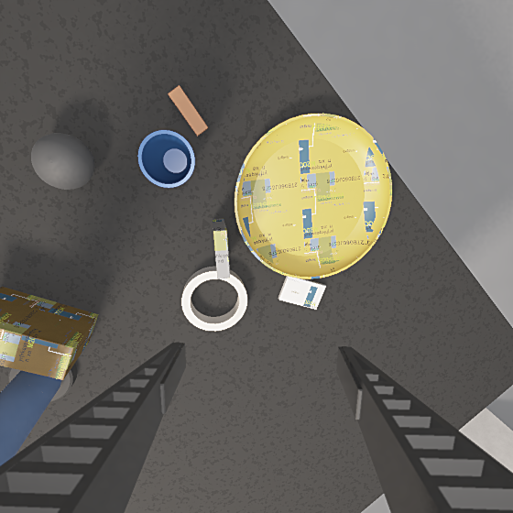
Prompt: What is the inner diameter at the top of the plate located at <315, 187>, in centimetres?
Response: 23.1

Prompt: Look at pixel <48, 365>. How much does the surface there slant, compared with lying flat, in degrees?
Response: 0

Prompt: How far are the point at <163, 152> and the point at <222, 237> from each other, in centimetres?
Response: 14.8

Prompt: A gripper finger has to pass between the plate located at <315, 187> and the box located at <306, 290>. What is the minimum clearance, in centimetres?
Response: 1.2

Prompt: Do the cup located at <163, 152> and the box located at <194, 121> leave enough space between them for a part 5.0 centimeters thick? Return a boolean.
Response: False

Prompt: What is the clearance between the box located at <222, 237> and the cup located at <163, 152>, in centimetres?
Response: 6.6

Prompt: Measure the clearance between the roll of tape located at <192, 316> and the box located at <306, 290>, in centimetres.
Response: 5.5

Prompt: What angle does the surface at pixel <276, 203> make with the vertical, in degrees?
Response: 90

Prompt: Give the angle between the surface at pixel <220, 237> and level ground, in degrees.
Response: 0

